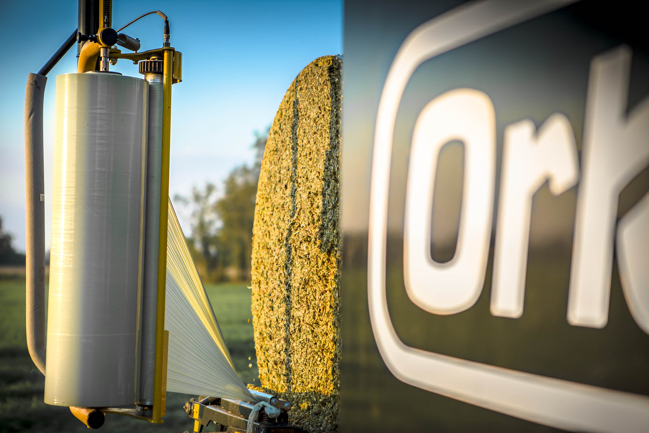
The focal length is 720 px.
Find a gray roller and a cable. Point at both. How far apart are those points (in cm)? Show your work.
Gray roller: pixel (96, 240), depth ≈ 157.1 cm
Cable: pixel (143, 16), depth ≈ 185.8 cm
Difference across the image ≈ 57.1 cm
Depth difference = 185.8 - 157.1 = 28.7 cm
Straight-line distance = √(difference across the image² + depth difference²) = √(57.1² + 28.7²) = 63.9 cm
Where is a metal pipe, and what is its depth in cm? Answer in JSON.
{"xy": [163, 225], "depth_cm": 165.8}
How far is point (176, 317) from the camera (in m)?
1.815
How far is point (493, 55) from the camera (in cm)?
79.6
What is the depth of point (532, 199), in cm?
76.9
